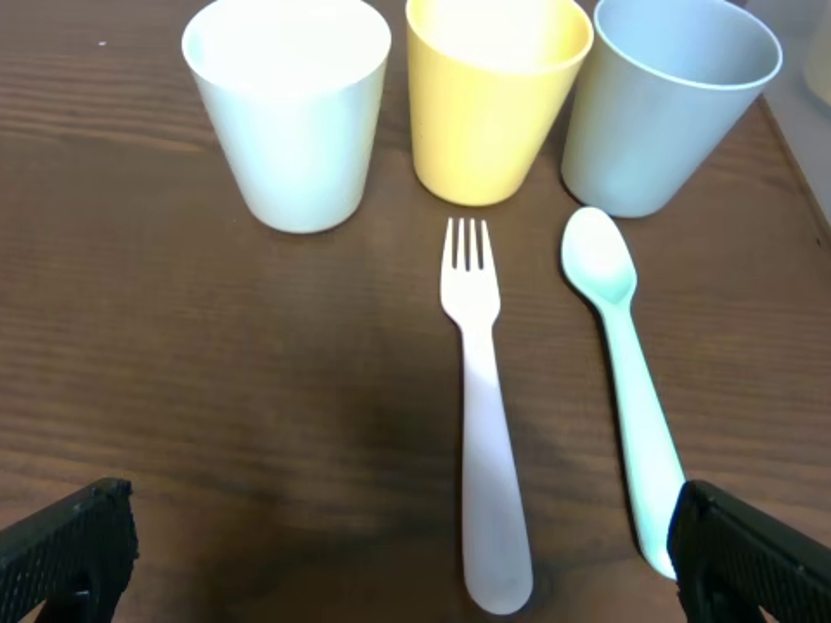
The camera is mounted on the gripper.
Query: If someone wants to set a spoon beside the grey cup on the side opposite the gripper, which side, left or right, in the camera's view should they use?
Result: right
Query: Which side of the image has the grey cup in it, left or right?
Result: right
